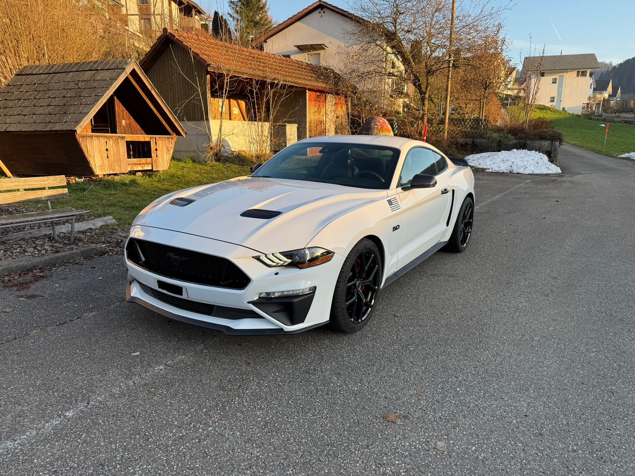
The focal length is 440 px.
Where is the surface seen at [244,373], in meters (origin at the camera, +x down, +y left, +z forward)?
(0.93, 0.50, 3.02)

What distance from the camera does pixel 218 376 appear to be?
9.76 feet

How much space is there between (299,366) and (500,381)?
1369 millimetres

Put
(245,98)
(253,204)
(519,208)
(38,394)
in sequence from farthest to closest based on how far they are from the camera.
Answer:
1. (245,98)
2. (519,208)
3. (253,204)
4. (38,394)

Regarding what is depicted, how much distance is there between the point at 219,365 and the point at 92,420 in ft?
2.79

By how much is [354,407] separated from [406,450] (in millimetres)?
439

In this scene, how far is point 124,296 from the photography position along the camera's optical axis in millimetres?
4324

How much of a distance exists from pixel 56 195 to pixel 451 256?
18.4ft

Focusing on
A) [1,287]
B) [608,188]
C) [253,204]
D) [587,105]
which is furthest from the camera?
[587,105]

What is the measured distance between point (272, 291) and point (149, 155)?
11076mm

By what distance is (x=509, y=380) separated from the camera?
299 centimetres

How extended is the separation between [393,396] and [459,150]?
20.6 meters

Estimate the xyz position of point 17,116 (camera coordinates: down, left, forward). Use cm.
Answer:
(-295, 728, 1075)

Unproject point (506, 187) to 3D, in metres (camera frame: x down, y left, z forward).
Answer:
(-1.46, -5.51, 12.91)

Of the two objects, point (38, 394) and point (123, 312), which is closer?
point (38, 394)

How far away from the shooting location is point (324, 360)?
3219mm

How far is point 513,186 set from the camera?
13242mm

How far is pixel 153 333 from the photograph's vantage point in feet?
11.6

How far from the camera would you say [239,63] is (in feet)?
54.9

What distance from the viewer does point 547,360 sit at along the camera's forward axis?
3.28 m

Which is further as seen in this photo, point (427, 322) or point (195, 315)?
point (427, 322)

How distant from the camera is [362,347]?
343 centimetres

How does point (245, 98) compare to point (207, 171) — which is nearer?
point (207, 171)
